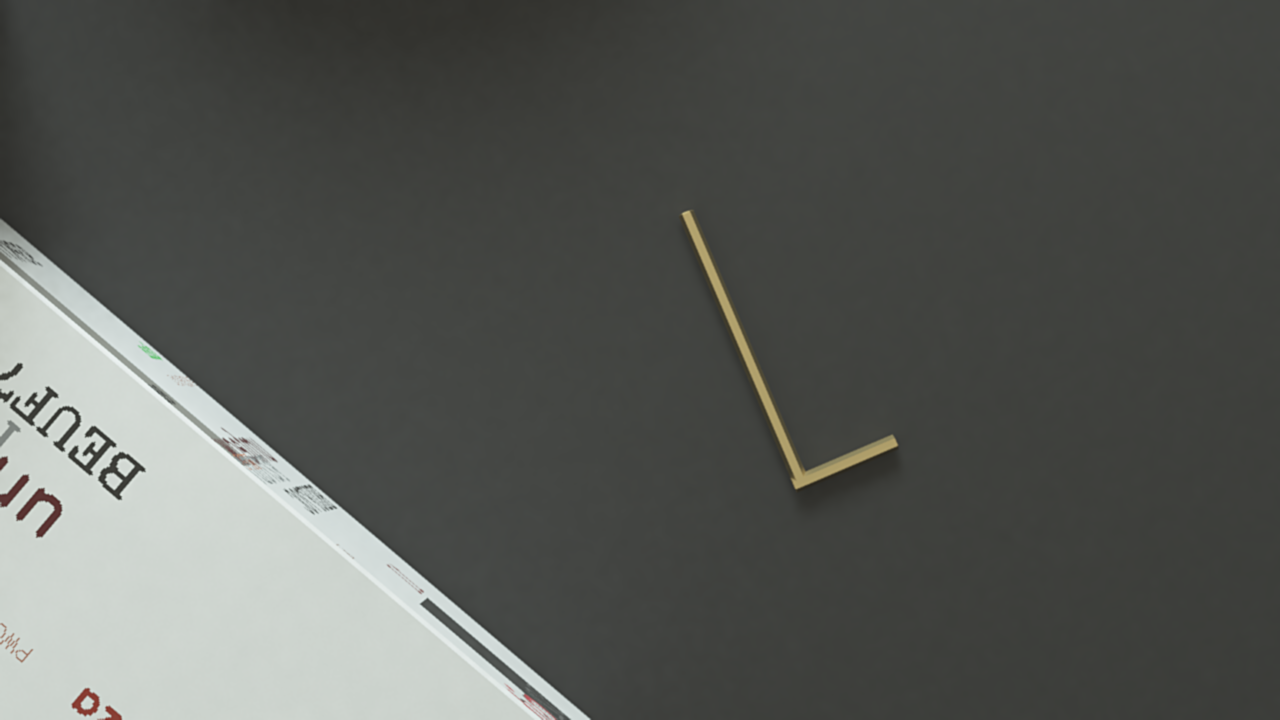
please estimate depth for the hex key @ [761, 383]
Answer in cm. Roughly is fine.

67

Point [94, 578] is less than 140 cm from camera, true? True or false?

true

Depth to point [114, 527], please. Answer in cm. Roughly is fine.

60

